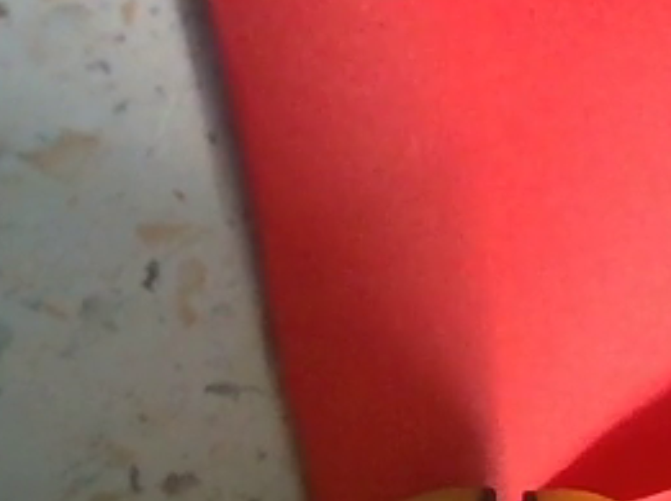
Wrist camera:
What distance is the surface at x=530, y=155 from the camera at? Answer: 0.081 meters.
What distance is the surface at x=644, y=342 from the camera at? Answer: 0.096 meters.
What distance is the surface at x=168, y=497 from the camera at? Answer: 0.077 meters.
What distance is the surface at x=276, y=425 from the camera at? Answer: 0.080 meters.
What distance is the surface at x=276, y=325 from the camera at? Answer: 0.075 meters.
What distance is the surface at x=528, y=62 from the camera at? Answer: 0.077 meters.
